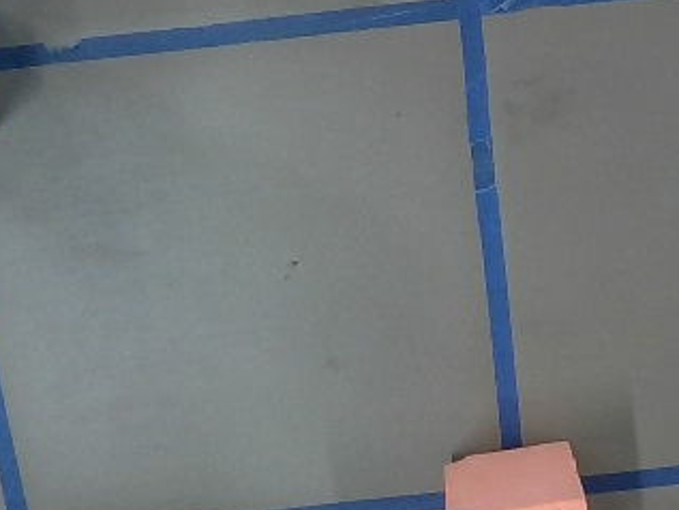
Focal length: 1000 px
Operator: Depth reading at pixel x=78, y=382 (cm)?
Robot: 50.4 cm
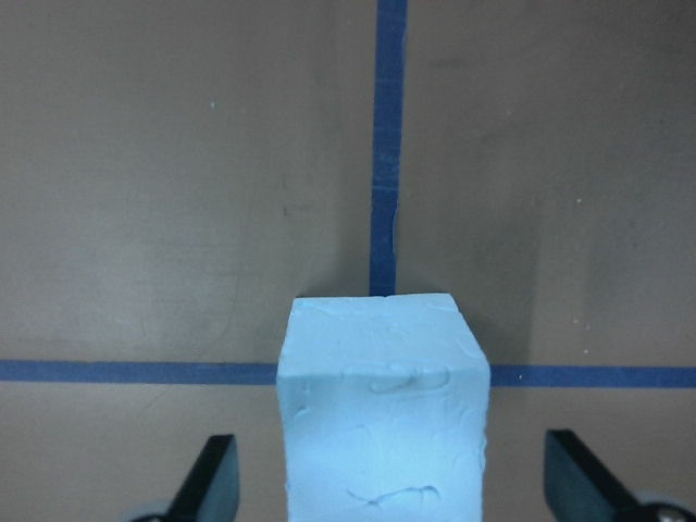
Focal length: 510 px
Operator: Depth reading at pixel x=313, y=290 (cm)?
Robot: 19.6 cm
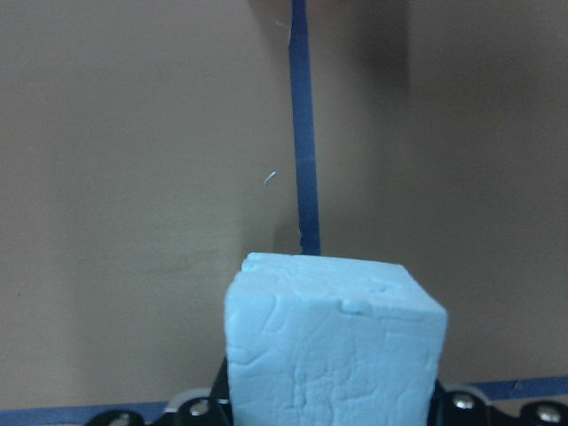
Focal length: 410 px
Operator: Depth reading at pixel x=278, y=264 (cm)?
Robot: 14.0 cm
